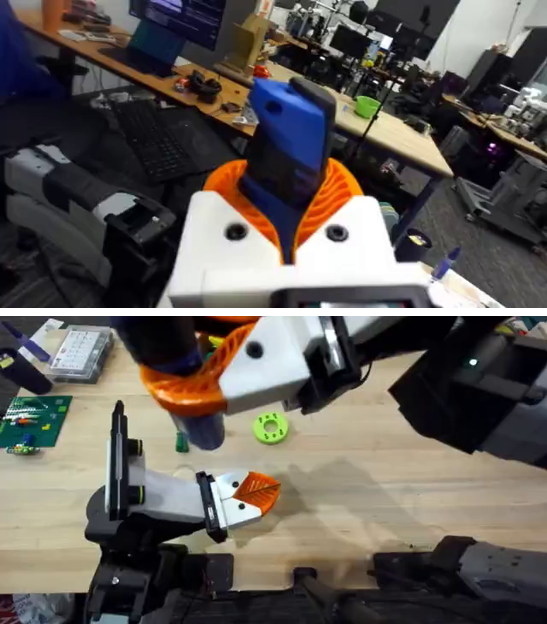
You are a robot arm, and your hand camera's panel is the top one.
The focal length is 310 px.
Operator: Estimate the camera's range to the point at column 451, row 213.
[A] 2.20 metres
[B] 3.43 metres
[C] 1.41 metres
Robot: B
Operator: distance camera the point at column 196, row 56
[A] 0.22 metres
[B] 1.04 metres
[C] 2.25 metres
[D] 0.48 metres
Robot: C
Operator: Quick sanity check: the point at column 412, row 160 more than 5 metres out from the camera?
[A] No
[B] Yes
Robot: A
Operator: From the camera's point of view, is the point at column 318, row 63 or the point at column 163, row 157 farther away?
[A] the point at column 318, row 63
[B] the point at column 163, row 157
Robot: A
